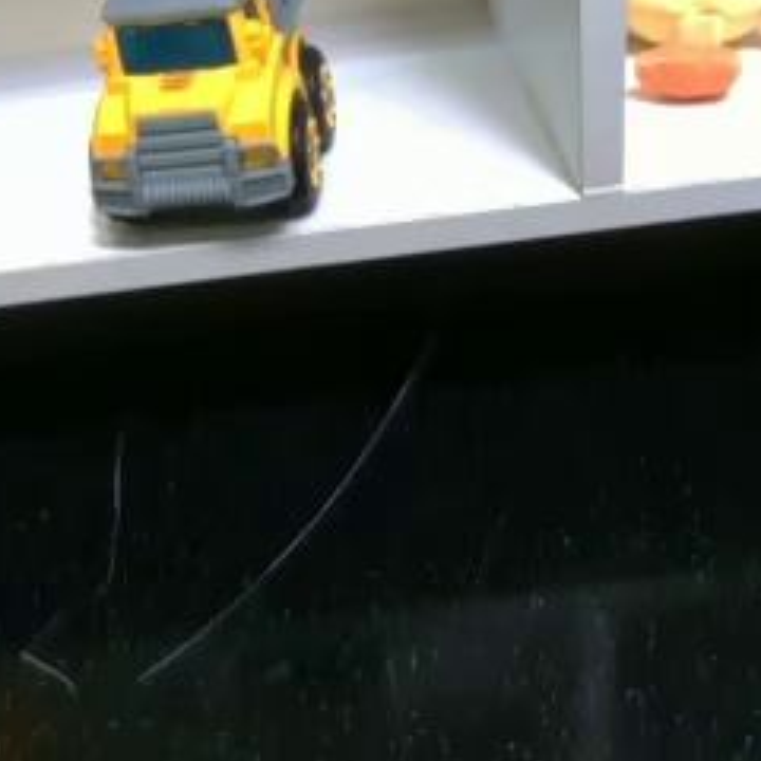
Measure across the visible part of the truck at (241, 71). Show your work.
Real span ~ 6.9 cm
Edges: (103, 71), (328, 71)
Apparent span = 328 - 103 = 225 px
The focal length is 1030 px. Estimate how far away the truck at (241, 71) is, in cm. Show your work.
Depth = focal length * real span / apparent span = 1030 * 6.9 / 225 = 31.6 cm
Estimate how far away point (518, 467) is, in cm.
34.0
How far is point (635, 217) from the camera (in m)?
0.298
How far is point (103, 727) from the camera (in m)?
0.270
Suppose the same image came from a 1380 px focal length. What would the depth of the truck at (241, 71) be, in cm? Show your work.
Depth = focal length * real span / apparent span = 1380 * 6.9 / 225 = 42.3 cm
